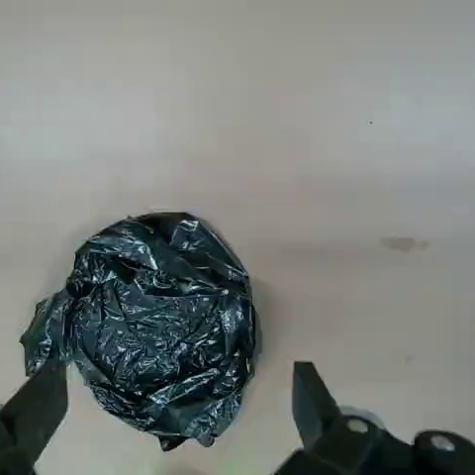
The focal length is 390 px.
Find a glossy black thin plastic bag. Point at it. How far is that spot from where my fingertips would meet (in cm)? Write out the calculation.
Where the fingertips would meet: at (182, 367), depth: about 15.6 cm
Glossy black thin plastic bag: at (153, 314), depth: about 62.3 cm
Ahead = object depth - fingertip depth = 62.3 - 15.6 = 46.7 cm
Right of the fingertips: about -7.1 cm
Down from the fingertips: about 6.5 cm
Total distance = sqrt(ahead^2 + right^2 + down^2) = sqrt(46.7^2 + (-7.1)^2 + 6.5^2) = 47.7 cm
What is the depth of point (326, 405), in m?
0.107
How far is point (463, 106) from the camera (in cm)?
55.3
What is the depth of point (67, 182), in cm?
59.9
